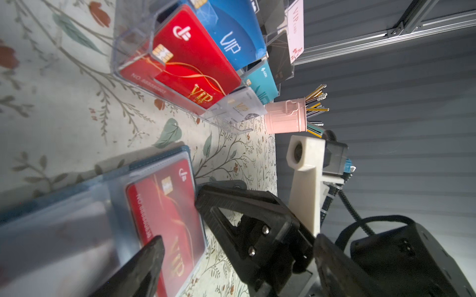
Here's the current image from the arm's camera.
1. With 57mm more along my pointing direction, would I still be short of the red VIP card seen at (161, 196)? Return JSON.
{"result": false}
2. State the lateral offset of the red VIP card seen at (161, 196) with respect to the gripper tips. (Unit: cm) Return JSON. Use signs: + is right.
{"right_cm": -5.3}
